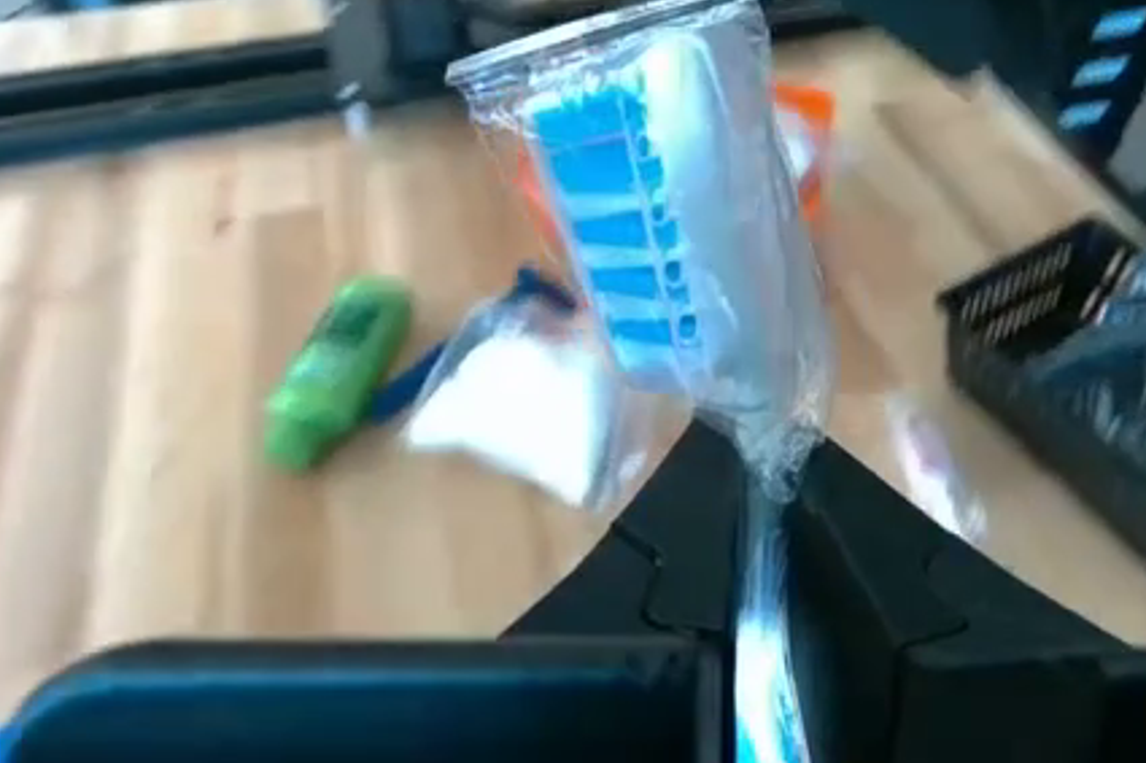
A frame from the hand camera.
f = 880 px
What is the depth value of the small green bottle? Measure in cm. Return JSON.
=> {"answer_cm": 37.5}
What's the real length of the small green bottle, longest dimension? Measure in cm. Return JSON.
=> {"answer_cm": 9.9}
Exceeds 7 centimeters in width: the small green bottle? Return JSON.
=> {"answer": false}
